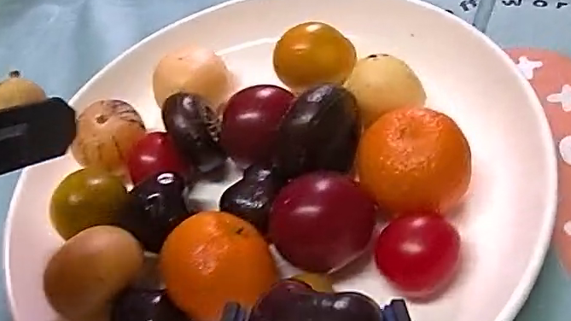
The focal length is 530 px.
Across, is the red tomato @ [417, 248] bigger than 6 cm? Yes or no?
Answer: No
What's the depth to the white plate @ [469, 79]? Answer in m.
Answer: 0.24 m
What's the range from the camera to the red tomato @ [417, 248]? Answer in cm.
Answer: 18 cm
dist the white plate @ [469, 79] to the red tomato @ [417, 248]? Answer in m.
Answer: 0.10 m
